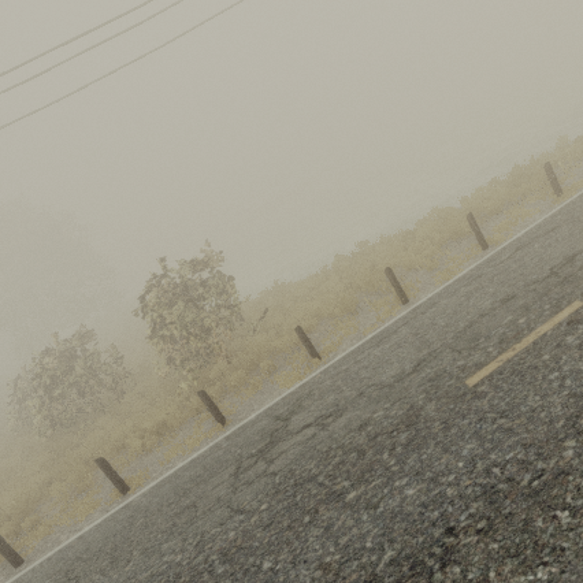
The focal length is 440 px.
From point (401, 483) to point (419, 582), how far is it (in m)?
1.22

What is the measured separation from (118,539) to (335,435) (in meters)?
4.49

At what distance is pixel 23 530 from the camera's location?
37.8 feet

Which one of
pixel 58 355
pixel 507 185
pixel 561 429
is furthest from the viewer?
pixel 58 355

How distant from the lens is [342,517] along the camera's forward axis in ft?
18.7

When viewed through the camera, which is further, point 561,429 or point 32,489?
point 32,489

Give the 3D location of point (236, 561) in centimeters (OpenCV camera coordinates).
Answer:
(-67, 351, 620)

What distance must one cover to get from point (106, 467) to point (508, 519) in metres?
8.69

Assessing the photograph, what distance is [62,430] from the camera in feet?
59.3

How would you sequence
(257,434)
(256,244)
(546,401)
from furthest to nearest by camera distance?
(256,244) > (257,434) > (546,401)

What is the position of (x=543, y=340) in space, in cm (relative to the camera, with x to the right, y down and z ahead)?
(375, 70, 616)

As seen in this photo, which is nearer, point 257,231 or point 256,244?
point 256,244

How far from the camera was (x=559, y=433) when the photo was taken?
4795 millimetres

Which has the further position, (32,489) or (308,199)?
(308,199)

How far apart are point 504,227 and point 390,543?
8943 mm

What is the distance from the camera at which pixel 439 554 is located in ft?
14.9

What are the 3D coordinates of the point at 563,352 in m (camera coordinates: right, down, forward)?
(3.76, 0.83, 5.74)

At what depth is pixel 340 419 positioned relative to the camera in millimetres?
7589

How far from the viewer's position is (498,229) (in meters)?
11.2
